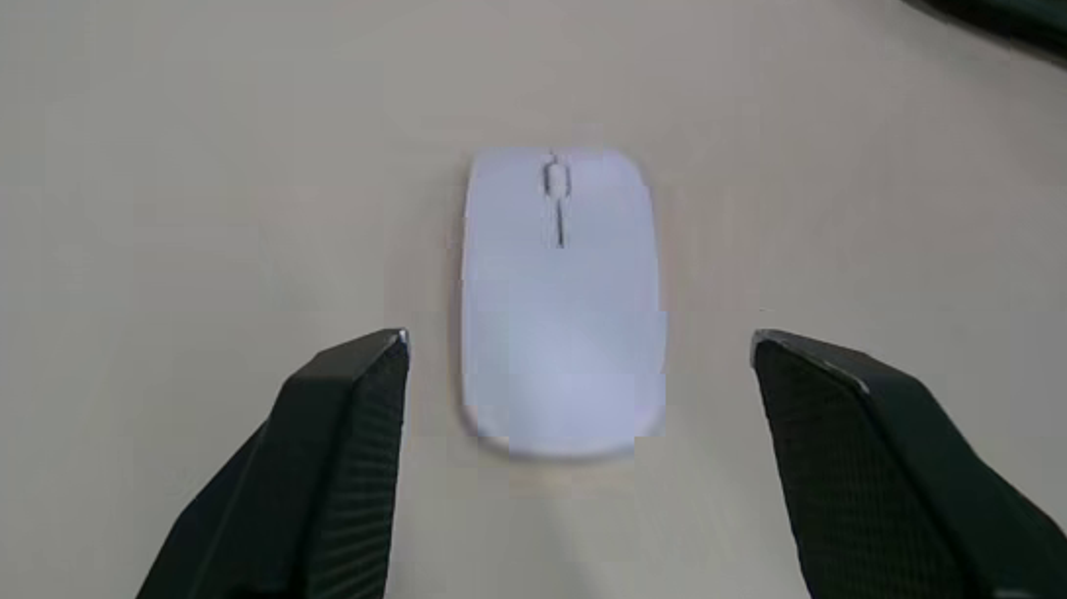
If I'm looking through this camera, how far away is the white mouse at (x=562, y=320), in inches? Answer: 8.0 in, roughly.
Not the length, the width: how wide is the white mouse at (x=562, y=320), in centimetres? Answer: Approximately 5.3 cm.
